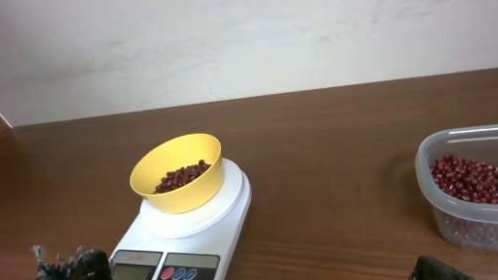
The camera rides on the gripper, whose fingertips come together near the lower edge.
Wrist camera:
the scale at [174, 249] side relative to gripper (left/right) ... left
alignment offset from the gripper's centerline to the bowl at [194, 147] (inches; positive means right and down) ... -3.9, 4.1
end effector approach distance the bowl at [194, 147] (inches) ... 13.1
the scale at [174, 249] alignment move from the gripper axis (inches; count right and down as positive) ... -4.1, 7.1
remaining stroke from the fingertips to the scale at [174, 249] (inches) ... 8.3
